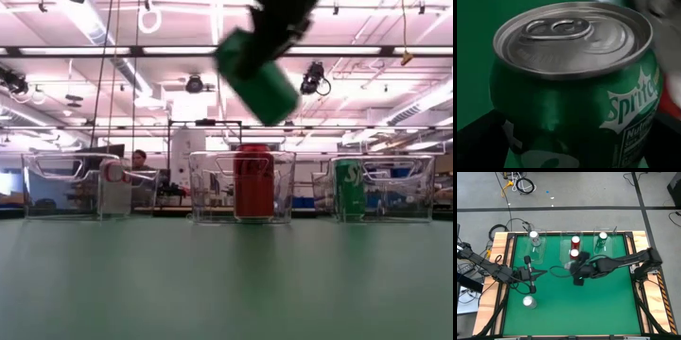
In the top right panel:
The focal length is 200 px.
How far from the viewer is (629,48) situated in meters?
0.082

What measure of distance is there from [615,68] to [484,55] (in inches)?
10.73

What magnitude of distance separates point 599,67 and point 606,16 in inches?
1.59

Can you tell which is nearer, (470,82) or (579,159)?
(579,159)

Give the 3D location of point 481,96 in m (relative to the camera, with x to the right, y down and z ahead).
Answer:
(-0.125, 0.018, 0.284)

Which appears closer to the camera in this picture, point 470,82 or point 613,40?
point 613,40

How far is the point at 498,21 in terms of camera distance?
0.324 m

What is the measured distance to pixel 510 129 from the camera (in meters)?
0.078

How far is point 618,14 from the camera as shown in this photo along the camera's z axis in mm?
100

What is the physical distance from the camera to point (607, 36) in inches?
3.38

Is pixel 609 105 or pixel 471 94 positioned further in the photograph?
pixel 471 94

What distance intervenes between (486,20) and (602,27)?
0.912ft

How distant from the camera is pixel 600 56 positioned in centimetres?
7.6

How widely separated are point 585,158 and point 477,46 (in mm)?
279

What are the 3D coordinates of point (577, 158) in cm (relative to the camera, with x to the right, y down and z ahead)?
(0.3, 2.7, 7.5)

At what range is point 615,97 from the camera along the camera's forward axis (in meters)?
0.072

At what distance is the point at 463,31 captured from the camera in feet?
0.960

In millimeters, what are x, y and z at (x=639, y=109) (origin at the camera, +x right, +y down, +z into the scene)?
(25, 9, 76)

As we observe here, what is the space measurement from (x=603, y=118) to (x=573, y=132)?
0.011 meters

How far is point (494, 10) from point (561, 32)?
0.284 metres

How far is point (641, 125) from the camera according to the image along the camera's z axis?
0.080m
